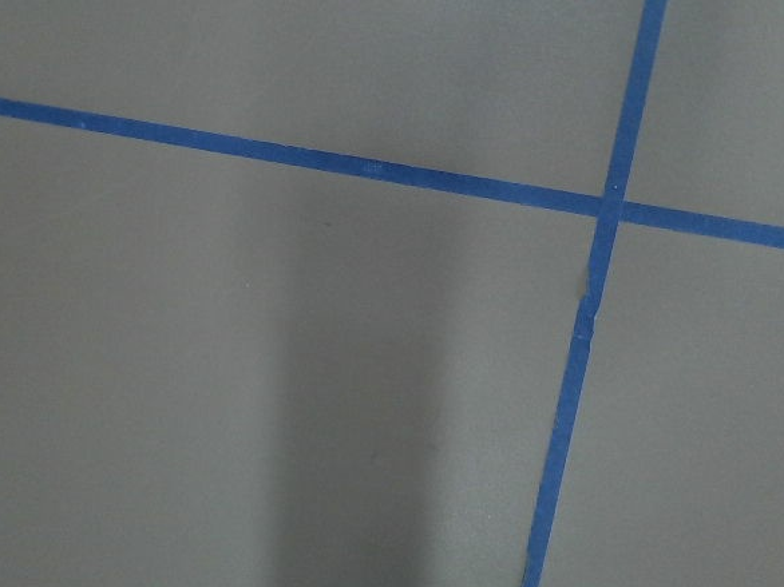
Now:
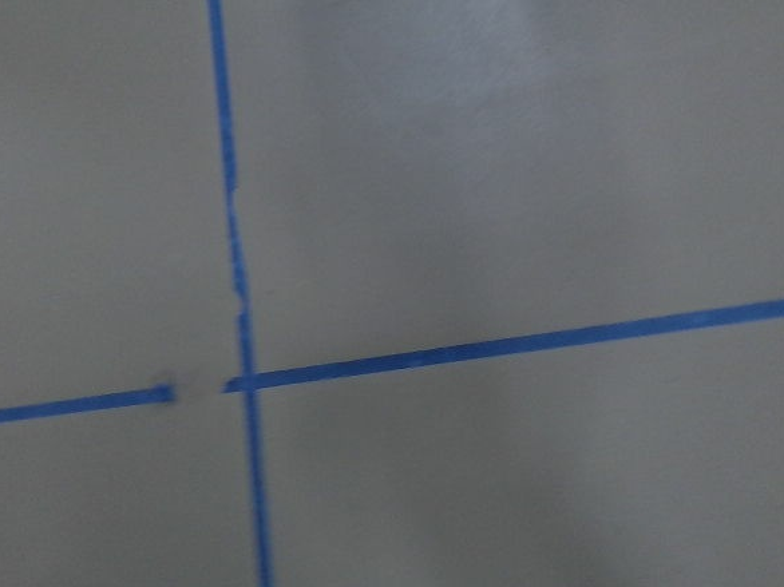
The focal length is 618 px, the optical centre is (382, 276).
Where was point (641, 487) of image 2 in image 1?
[258, 321]
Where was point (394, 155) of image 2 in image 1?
out of view
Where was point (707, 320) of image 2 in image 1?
[379, 173]
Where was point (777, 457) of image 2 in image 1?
[395, 334]
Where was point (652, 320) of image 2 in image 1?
[326, 155]
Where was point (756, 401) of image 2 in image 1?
[396, 272]
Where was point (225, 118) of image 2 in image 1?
out of view
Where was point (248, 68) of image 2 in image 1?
out of view
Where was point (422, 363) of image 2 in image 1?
[86, 127]
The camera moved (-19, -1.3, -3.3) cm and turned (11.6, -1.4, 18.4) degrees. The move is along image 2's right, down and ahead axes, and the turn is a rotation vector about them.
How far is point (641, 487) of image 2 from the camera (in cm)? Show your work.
Same point in image 1: (258, 321)
Lens distortion: small
With the camera's turn undone = (258, 321) rotated by (-11.6, 1.4, -18.4) degrees = (310, 484)
Shift in x = 310 - 641 = -331 px
Pixels from centre = 310 - 382 = -72 px
Depth = (focal length * move right - pixels from centre * move ahead) / shift = (618 * (-19) - (-72) * (-3.3)) / (-331) = (-11742 - 237.6) / (-331) = -11979.6 / (-331) = 36.2 cm
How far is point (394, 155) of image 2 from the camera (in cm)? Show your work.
Same point in image 1: out of view, so can't triangulate
Estimated depth: about 40.2 cm
